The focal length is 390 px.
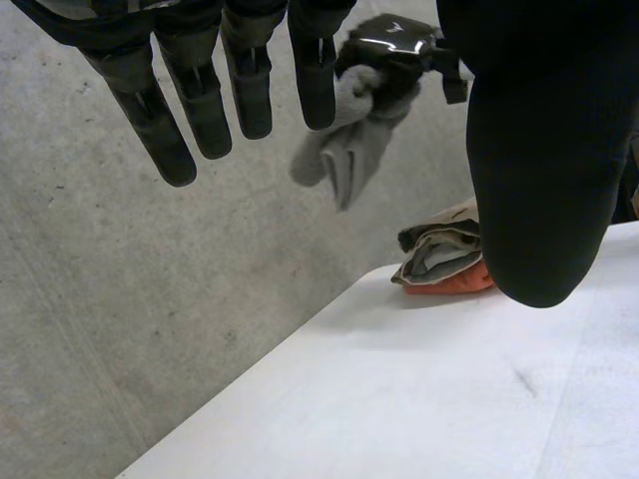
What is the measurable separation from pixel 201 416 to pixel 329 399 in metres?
0.257

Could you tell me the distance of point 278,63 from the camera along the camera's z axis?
945 millimetres

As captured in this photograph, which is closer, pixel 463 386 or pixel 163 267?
pixel 463 386

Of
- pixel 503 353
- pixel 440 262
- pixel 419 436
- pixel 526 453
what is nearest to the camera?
pixel 526 453

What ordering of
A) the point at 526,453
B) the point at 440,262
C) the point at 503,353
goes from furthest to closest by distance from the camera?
the point at 440,262 > the point at 503,353 > the point at 526,453

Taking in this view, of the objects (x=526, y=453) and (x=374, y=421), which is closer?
(x=526, y=453)

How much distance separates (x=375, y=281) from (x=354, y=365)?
1.191ft

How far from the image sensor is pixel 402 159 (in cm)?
123.2

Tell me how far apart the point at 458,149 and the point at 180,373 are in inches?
50.47

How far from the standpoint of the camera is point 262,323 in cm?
79.2

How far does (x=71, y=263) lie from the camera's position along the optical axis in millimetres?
588

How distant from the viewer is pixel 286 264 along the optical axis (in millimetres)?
857

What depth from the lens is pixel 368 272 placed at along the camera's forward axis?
3.326ft

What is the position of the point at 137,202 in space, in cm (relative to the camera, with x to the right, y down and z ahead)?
(-31.3, -7.0, 66.8)

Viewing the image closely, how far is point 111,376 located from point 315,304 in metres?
0.432

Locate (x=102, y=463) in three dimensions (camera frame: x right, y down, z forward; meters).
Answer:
(-0.321, 0.325, 0.572)

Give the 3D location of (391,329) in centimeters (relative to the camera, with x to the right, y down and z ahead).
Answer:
(11.6, 14.1, 63.6)

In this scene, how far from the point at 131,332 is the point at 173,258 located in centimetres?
14.1

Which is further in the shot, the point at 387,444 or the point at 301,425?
the point at 301,425

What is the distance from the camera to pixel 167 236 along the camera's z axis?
69.2 cm

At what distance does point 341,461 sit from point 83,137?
611mm

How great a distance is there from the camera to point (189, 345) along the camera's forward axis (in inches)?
27.00

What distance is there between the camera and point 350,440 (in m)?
0.424
